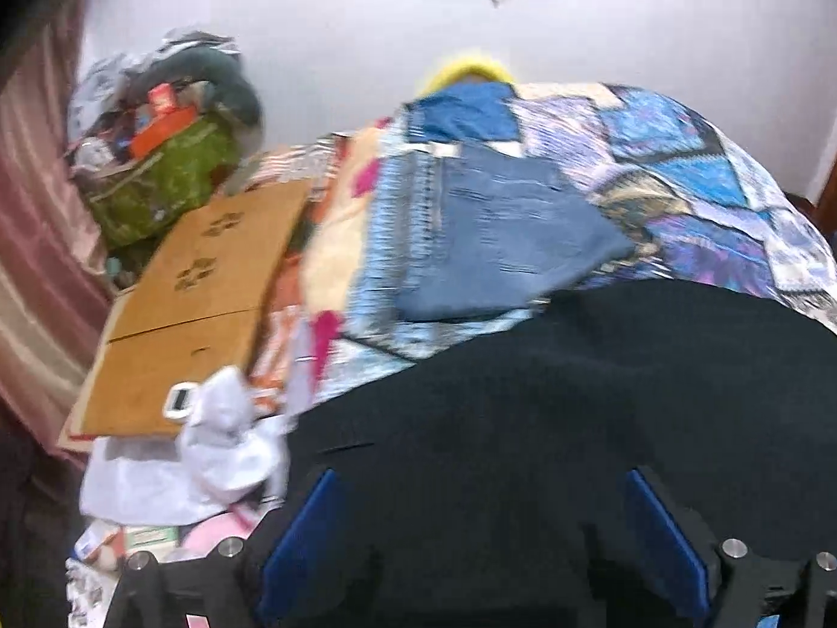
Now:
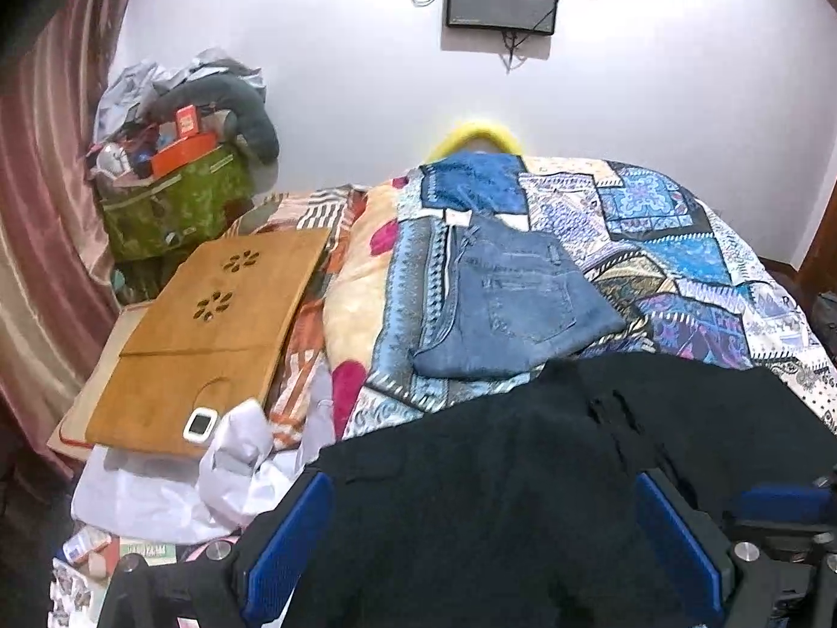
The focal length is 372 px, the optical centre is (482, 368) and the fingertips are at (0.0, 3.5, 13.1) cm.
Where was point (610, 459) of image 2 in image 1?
[617, 406]
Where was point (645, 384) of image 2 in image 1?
[658, 319]
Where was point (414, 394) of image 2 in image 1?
[399, 342]
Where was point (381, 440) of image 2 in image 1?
[366, 400]
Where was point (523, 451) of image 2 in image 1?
[522, 403]
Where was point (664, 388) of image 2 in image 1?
[680, 323]
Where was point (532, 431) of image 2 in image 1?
[531, 380]
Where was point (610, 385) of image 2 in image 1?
[619, 321]
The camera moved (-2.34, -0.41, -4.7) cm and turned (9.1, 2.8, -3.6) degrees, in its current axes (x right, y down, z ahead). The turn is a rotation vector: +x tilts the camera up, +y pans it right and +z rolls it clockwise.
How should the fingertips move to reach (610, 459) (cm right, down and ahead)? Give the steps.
In image 1: (617, 406)
Lens distortion: too large to triangulate
Depth by eye: about 23.8 cm
Right of the camera: about 8.7 cm
Down from the camera: about 6.2 cm
From the fingertips = (right, down, depth) - fingertips = (8.7, 6.2, 23.8) - (0.0, 3.5, 13.1) = (8.7, 2.7, 10.7) cm
Is that point where the fingertips would close? no
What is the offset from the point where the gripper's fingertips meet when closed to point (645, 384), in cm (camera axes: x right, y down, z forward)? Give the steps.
In image 1: (658, 319)
Lens distortion: small
Without the rotation = (658, 319) rotated by (-9.1, -2.8, 3.6) degrees = (636, 389)
Parallax in x = 636 - 645 = -9 px, too small to triangulate
Depth by eye: about 28.6 cm
Right of the camera: about 13.4 cm
Down from the camera: about 1.3 cm
From the fingertips = (right, down, depth) - fingertips = (13.4, 1.3, 28.6) - (0.0, 3.5, 13.1) = (13.4, -2.2, 15.5) cm
Is that point where the fingertips would close? no
